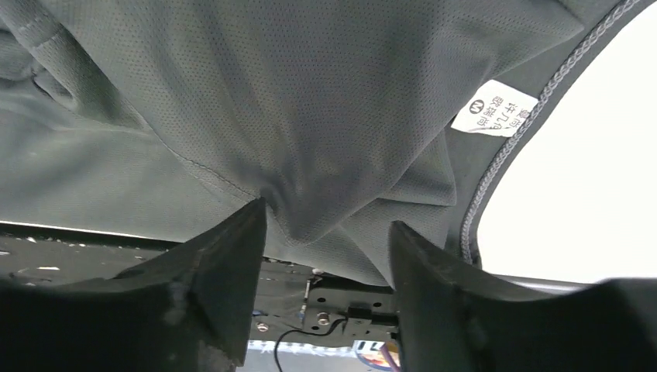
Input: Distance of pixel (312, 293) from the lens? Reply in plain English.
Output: Looking through the camera, pixel (312, 293) is about 9.3 inches away.
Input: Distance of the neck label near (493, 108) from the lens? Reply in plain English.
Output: Looking through the camera, the neck label near (493, 108) is about 5.9 inches away.
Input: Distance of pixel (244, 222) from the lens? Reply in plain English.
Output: Looking through the camera, pixel (244, 222) is about 5.0 inches away.
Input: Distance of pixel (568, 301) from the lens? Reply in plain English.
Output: Looking through the camera, pixel (568, 301) is about 1.6 inches away.
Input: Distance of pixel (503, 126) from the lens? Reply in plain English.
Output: Looking through the camera, pixel (503, 126) is about 6.1 inches away.
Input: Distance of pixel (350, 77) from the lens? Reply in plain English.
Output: Looking through the camera, pixel (350, 77) is about 5.4 inches away.
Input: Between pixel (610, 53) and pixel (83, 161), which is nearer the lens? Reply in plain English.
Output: In the comparison between pixel (83, 161) and pixel (610, 53), the closer to the camera is pixel (610, 53).
